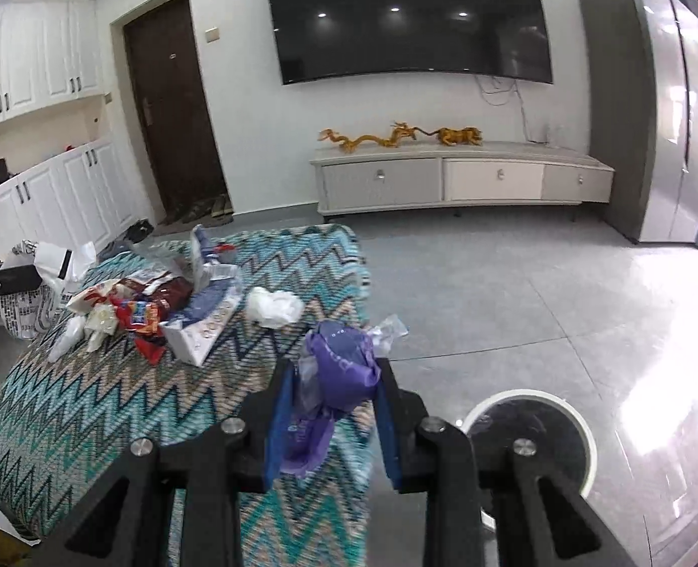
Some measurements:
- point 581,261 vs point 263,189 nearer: Point 581,261
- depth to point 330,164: 1384 millimeters
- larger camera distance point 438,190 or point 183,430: Point 438,190
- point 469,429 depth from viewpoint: 408 millimeters
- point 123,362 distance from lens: 301 millimeters
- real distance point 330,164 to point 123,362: 1284 millimeters
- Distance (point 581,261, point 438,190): 800 millimeters
